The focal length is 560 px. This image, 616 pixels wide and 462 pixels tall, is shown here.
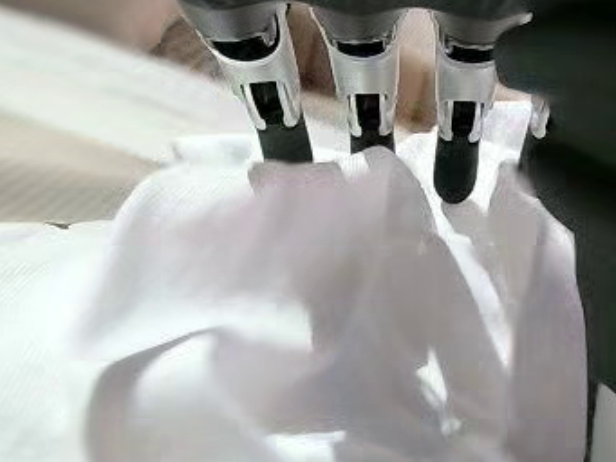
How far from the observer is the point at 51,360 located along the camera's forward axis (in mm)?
122

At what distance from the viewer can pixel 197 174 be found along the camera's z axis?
0.110m

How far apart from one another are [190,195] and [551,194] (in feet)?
0.223

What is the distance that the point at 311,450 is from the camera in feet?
0.309

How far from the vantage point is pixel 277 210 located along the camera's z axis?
10.4cm

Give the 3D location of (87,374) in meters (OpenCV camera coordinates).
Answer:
(-0.039, 0.027, 0.108)

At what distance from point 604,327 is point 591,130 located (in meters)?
0.020

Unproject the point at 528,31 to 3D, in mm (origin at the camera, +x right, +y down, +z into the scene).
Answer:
(23, -21, 59)

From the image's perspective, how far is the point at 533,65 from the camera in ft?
0.193

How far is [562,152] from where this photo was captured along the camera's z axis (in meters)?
0.059

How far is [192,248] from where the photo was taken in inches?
4.27

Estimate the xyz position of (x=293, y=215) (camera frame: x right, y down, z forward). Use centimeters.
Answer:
(-0.2, -0.3, 10.4)

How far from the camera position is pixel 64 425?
0.109m

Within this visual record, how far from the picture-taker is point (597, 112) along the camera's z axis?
0.054m
